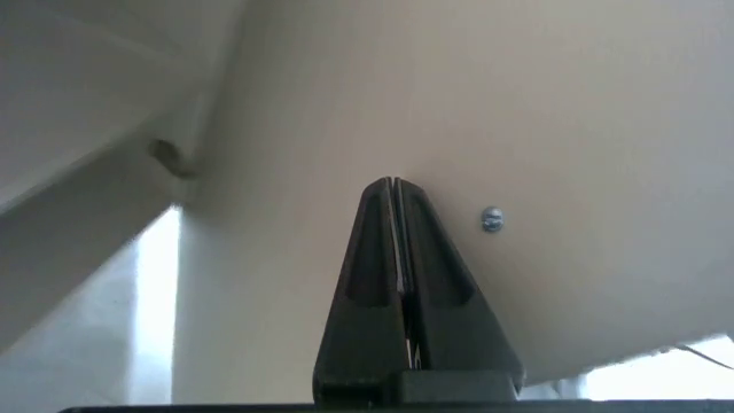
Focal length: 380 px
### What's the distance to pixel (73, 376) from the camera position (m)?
0.513m

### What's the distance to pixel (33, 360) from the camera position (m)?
0.494m

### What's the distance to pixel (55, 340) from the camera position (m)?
0.516m

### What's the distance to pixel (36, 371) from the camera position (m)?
0.491m

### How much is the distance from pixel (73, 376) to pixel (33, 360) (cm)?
5.2cm

